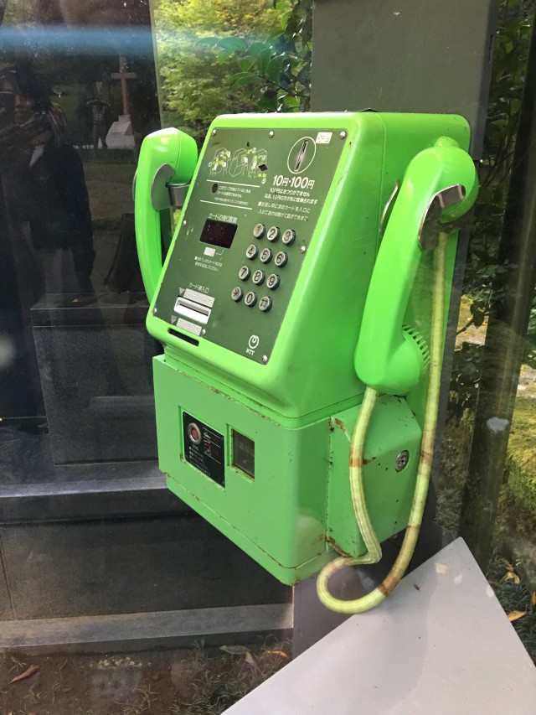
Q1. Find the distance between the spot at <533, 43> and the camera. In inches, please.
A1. Roughly 41.6 inches.

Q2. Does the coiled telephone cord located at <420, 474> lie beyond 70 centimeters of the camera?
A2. yep

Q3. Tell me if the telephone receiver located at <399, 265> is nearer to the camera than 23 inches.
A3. nope

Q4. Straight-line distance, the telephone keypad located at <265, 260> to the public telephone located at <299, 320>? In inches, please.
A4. About 2.9 inches apart.

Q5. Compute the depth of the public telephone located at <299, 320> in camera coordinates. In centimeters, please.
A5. 82.7 centimeters.

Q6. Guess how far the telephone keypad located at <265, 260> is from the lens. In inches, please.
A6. It's 34.1 inches away.

